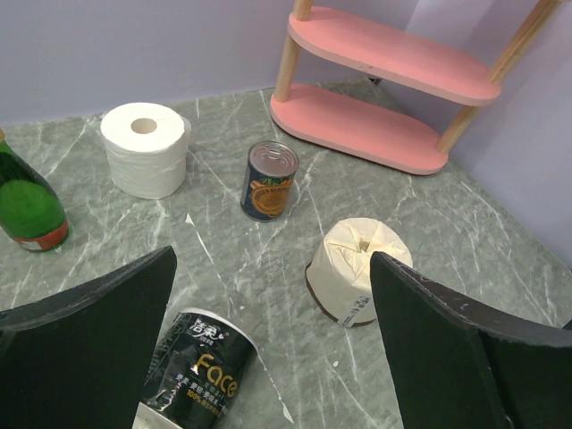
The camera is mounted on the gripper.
Suppose a robot labels objects in order along a horizontal pass, and the green bottle at (32, 214) gets an earlier label than the can at (273, 163). Did it start at the left or right?
1: right
2: left
Answer: 2: left
Excluding the object nearer the left edge of the view, which one remains, the can at (273, 163) or the green bottle at (32, 214)?
1: the can
2: the green bottle
Answer: 1: the can
